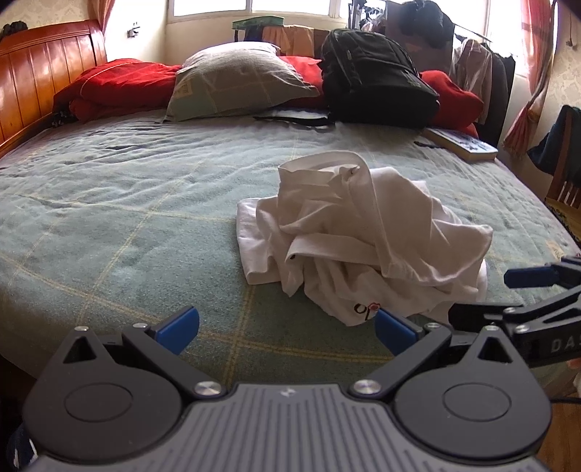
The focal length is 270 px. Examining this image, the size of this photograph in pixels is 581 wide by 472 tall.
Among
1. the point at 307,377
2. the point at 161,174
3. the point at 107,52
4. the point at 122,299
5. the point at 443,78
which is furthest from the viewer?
the point at 107,52

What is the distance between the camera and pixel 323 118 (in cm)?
63.6

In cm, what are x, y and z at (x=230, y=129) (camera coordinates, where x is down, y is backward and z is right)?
(-27.7, -60.0, -13.6)

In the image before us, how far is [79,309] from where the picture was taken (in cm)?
20.0

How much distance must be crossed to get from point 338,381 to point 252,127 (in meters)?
0.594

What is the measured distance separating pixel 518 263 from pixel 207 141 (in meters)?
0.623

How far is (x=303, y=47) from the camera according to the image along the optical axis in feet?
4.906

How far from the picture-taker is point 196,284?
0.238 metres

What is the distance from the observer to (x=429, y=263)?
191 mm

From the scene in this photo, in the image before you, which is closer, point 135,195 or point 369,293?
point 369,293

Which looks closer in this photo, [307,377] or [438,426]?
[438,426]

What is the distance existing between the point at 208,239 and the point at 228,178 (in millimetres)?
145

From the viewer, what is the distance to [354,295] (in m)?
0.196

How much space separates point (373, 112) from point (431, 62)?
1.440 m

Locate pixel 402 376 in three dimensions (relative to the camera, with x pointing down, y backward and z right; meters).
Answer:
(0.036, -0.063, 0.031)

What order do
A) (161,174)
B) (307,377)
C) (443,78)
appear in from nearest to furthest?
(307,377)
(161,174)
(443,78)

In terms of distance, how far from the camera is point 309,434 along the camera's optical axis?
44 mm

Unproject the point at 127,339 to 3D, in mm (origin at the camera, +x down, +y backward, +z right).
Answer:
(31, -74, -52)

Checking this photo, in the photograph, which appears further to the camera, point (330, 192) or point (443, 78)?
point (443, 78)

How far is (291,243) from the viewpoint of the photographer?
0.704 ft

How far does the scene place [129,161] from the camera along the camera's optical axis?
449 millimetres

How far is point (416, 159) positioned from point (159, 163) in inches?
20.70

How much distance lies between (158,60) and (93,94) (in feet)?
5.659
